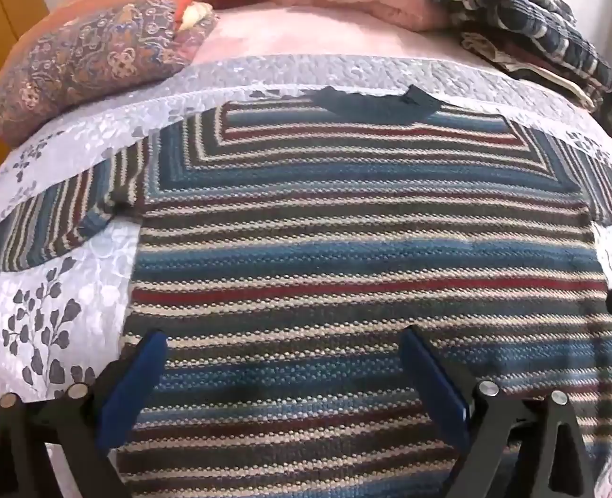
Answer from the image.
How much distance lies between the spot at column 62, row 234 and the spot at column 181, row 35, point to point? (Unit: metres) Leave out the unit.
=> 0.514
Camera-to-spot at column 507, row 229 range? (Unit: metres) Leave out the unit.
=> 0.244
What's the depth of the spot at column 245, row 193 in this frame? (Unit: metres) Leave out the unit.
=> 0.274
